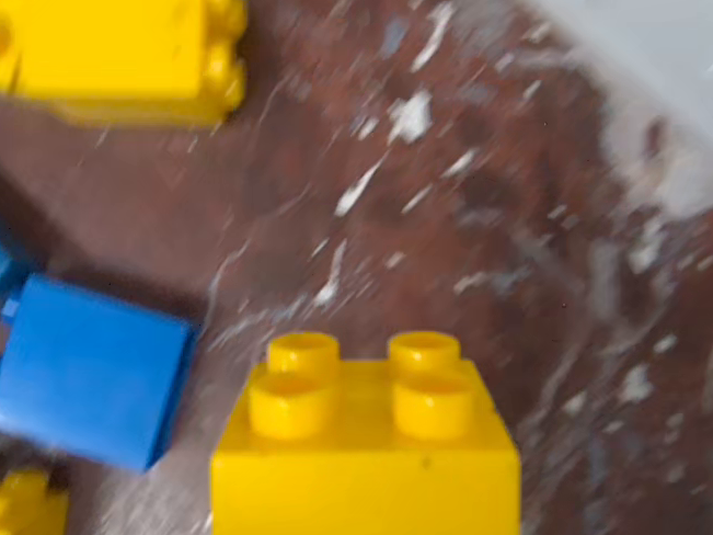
If the stray blue brick at 87,378 slid into the yellow brick at 364,456, which way would the yellow brick at 364,456 get knocked from the camera's view, left or right?
Answer:
right
Measured horizontally, which side edge of the photo is a longer distance from the stray blue brick at 87,378: right or left?
Answer:
right
With a depth crop keeping only points closer than some threshold, which of the yellow brick at 364,456 or the stray blue brick at 87,378 could be kept while the other is removed?
Answer:
the yellow brick
